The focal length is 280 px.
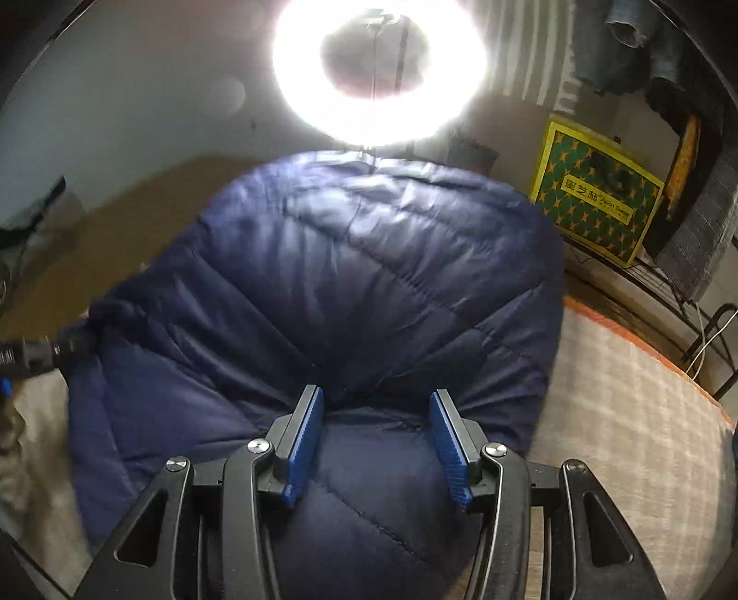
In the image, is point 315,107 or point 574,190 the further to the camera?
point 574,190

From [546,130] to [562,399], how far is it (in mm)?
644

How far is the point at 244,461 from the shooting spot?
6.4cm

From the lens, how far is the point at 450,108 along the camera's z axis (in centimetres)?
32.1

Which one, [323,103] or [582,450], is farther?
[323,103]

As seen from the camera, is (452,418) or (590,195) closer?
(452,418)

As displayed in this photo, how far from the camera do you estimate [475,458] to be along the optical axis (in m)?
0.068

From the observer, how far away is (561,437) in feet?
0.450

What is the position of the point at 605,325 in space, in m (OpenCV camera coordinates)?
(0.240, 0.008, 0.214)

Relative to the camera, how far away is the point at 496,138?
0.618 metres

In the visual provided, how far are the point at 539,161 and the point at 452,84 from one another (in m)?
0.378

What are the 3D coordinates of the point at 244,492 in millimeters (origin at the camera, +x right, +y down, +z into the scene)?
(-29, 41, 53)

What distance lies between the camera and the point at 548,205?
0.558 metres

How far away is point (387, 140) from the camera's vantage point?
1.156ft

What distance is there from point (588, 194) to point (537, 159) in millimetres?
173

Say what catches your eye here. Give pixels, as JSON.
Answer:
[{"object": "ring light", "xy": [378, 69]}, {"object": "jacket", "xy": [360, 286]}]

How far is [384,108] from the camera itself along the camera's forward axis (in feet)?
1.006
